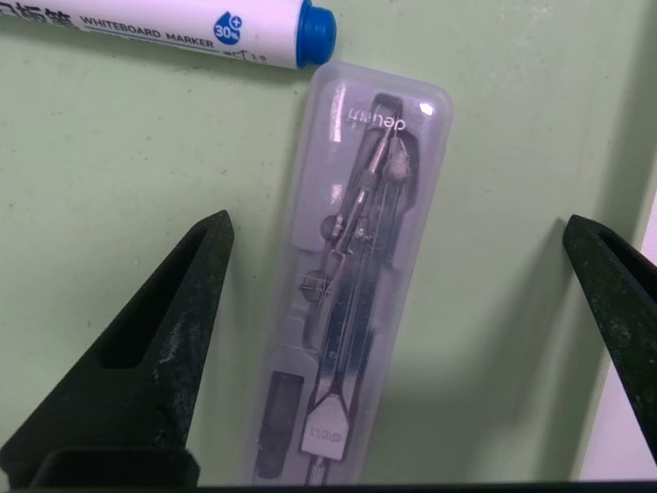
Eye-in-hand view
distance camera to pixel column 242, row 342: 13.0 centimeters.
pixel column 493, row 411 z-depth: 12.6 centimeters.
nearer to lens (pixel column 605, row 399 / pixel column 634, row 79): Pixel column 634, row 79.
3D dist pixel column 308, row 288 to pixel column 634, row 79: 9.9 centimeters.
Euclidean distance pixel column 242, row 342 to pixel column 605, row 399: 11.2 centimeters.
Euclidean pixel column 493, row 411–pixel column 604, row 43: 10.5 centimeters.
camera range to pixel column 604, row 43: 10.6 centimeters.
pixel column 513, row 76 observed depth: 10.9 centimeters.
